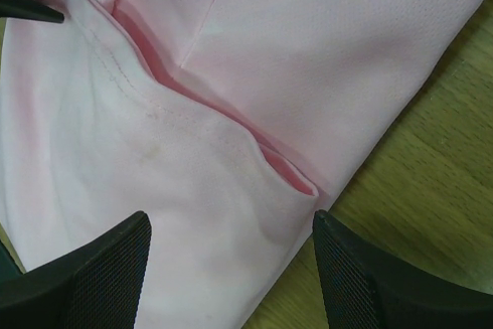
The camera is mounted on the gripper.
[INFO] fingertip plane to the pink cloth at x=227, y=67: 6.1 cm
